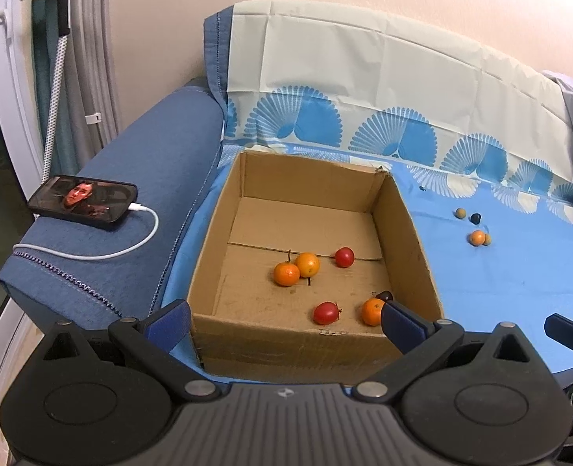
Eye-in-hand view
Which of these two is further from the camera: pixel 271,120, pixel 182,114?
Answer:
Pixel 271,120.
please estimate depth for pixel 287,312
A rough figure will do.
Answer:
Approximately 393 millimetres.
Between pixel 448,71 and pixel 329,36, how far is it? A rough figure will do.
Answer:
Approximately 353 millimetres.
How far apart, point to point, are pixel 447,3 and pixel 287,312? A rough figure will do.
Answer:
Approximately 1001 millimetres.
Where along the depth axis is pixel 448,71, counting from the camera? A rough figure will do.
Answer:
Approximately 643 millimetres.
